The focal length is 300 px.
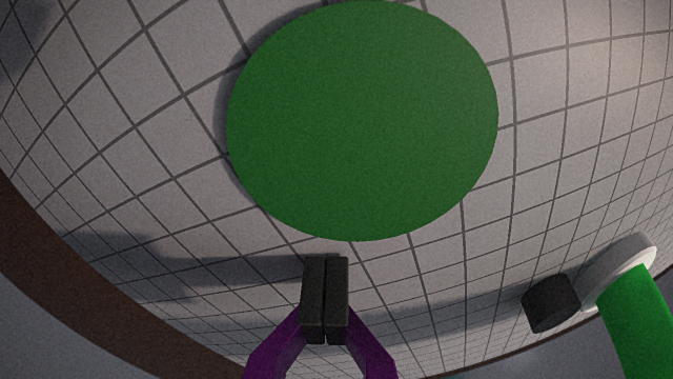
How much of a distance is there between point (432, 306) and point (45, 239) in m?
2.397

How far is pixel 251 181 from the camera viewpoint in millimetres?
97

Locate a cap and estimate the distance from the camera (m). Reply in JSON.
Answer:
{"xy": [550, 302], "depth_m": 0.151}

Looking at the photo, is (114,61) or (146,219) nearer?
(114,61)

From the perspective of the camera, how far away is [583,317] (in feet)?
0.830

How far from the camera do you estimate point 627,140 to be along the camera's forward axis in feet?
0.302

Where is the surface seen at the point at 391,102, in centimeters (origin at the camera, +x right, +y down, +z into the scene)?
(1.6, -2.5, 8.0)

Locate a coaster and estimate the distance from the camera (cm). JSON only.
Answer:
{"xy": [362, 121], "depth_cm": 8.4}

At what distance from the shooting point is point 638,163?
0.332 ft

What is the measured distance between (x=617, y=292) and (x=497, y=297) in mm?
109

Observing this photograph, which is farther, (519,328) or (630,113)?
(519,328)

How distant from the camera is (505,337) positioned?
23.8cm

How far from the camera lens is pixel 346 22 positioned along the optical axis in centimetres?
6.6

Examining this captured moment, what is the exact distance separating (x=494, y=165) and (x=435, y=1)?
64 mm

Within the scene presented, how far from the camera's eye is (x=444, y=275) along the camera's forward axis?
14.7 centimetres

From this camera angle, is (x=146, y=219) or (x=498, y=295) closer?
(x=146, y=219)

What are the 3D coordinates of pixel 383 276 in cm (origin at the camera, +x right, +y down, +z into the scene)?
(2.4, 4.4, 14.3)

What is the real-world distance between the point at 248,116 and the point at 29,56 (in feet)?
0.317

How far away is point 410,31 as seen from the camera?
0.067 m
